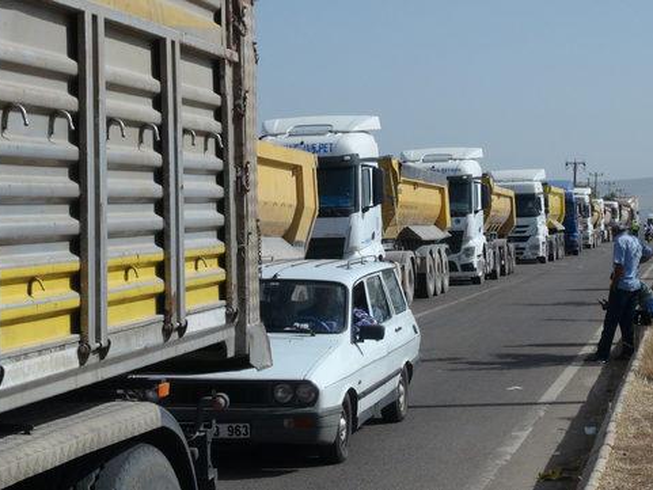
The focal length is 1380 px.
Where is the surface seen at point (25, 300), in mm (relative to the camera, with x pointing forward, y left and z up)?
(4027, 877, -162)

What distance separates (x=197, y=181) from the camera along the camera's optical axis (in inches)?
216

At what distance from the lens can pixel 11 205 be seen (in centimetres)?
399

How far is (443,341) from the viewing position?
805 inches

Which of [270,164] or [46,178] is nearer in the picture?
[46,178]

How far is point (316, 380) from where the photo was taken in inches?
376

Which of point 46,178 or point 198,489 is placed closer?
point 46,178

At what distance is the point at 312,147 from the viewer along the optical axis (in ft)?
80.1

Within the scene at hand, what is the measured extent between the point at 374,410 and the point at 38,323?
703 centimetres

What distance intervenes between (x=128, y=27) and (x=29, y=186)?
3.19 feet

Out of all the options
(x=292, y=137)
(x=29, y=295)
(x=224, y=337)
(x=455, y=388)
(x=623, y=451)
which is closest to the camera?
(x=29, y=295)

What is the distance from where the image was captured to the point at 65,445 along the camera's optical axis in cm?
432

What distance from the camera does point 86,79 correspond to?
4435mm

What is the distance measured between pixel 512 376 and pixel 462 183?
2242 cm

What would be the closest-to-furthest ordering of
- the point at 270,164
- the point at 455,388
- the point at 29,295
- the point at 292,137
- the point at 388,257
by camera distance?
1. the point at 29,295
2. the point at 455,388
3. the point at 270,164
4. the point at 292,137
5. the point at 388,257

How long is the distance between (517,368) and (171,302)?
11839mm

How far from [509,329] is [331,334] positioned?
1230cm

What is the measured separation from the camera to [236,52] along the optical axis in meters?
5.90

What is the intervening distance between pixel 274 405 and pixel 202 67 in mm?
4346

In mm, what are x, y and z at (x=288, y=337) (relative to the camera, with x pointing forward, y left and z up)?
(10490, 289, -702)

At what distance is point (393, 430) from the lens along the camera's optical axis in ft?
38.4

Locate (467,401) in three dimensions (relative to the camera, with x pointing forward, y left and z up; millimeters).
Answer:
(13674, -1402, -1551)

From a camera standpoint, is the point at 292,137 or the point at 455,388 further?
the point at 292,137
